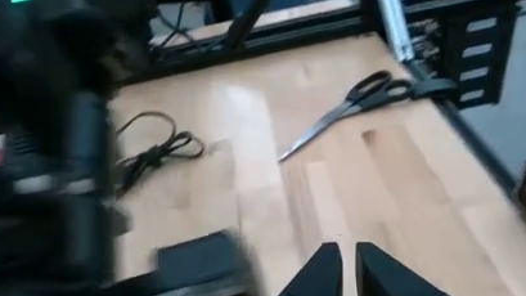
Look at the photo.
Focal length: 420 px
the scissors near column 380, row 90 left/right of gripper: right
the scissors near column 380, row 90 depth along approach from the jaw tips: 40.3 cm
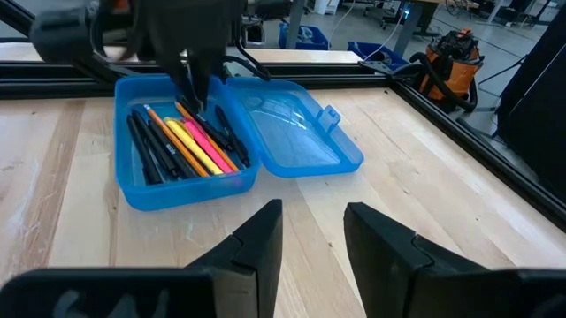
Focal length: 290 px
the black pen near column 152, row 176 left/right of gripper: left
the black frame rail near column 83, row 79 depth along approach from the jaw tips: 31.4 cm
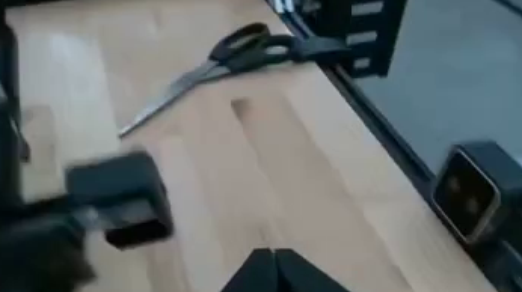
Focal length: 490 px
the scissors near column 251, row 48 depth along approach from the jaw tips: 36.3 cm
